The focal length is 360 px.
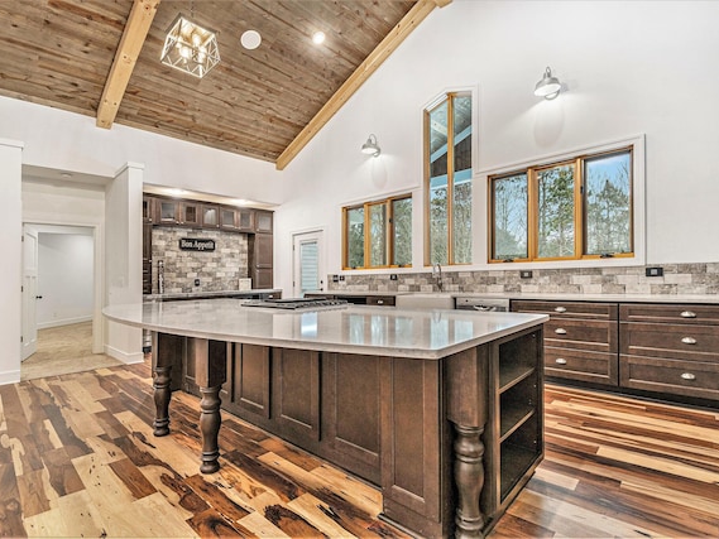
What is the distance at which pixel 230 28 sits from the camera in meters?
4.23

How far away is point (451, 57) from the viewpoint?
15.2ft

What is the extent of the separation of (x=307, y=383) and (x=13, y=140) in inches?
162

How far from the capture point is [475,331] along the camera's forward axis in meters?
1.35

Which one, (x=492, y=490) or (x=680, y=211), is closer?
(x=492, y=490)

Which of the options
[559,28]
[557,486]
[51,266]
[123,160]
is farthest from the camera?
[51,266]

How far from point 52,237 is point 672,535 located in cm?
1141

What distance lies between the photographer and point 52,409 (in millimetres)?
2764

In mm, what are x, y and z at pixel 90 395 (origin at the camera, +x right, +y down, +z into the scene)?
(-2412, 1130, 3124)

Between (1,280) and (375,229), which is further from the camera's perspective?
(375,229)

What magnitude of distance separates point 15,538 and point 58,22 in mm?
4501

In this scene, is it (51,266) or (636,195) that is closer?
(636,195)

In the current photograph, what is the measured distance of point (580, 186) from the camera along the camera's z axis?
12.1 feet

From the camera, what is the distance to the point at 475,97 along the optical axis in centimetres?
436

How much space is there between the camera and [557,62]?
3787 mm

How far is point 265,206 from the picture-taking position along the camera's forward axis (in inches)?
270

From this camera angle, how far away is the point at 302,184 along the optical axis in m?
6.60

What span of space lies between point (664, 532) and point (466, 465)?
0.87 meters

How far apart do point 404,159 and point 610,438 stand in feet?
12.9

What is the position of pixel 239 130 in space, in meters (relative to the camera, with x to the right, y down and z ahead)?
(-1.99, -2.29, 5.87)

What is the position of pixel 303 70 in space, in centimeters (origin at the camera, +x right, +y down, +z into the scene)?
(-82, -291, 523)

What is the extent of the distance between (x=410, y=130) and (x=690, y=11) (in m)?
2.84

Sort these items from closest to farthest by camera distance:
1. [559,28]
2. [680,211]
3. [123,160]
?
[680,211], [559,28], [123,160]
